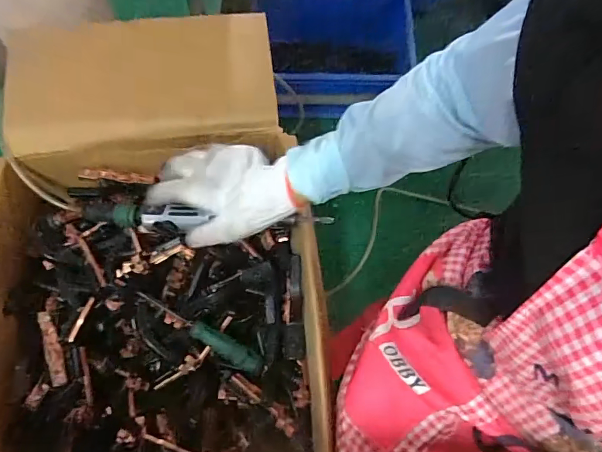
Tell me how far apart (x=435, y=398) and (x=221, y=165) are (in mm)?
288

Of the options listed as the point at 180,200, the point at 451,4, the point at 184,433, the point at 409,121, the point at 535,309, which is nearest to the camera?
the point at 535,309

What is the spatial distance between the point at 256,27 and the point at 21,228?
0.392 m

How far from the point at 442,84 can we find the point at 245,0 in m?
1.610

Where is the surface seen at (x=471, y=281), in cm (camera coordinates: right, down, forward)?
(15.2, 5.2, 41.1)

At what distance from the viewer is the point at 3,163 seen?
51.3 cm

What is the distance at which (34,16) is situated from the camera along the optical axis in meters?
0.543

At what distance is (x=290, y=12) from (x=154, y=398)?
4.186 ft

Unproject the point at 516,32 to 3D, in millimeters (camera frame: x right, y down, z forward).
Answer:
(122, -110, 274)

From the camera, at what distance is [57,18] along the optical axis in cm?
55.3

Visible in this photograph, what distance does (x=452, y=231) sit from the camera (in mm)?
481

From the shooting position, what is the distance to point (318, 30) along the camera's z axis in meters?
1.501

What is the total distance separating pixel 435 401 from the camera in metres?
0.374

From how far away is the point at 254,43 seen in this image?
59.9 centimetres

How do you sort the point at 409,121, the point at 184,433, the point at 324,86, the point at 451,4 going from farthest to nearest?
the point at 451,4 > the point at 324,86 > the point at 184,433 > the point at 409,121

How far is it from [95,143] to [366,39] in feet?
4.119

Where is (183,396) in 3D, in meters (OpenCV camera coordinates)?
(-0.151, 0.217, 0.540)

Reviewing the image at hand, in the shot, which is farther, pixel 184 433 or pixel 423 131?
pixel 184 433

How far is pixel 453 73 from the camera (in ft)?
1.167

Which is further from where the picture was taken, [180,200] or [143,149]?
[143,149]

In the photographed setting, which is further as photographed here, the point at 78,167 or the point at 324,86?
the point at 324,86

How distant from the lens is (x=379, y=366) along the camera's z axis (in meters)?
0.408

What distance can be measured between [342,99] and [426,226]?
1.357ft
